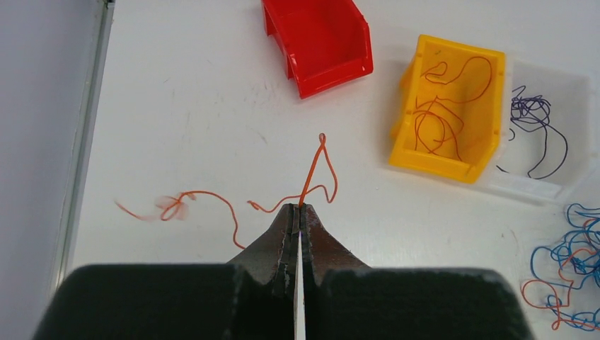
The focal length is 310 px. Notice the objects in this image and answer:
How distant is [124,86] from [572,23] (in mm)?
760

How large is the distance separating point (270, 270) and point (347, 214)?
14.55 inches

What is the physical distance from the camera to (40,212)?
1.382 ft

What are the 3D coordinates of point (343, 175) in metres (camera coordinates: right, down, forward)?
(0.057, 0.003, 0.447)

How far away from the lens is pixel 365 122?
18.53 inches

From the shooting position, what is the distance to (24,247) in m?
0.398

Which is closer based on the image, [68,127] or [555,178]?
[555,178]

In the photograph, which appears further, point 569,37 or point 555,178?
point 569,37

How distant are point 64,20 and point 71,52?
46mm

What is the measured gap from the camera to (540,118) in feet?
1.520

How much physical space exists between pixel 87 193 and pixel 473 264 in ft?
1.816

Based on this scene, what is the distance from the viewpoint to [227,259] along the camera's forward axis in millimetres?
419

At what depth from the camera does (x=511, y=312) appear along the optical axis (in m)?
0.031

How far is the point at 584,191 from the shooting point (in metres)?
0.439

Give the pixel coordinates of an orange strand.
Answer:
(311, 170)

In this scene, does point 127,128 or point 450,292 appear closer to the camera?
point 450,292

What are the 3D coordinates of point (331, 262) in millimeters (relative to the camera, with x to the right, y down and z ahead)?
(7, 23, 79)

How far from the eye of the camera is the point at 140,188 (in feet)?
1.455
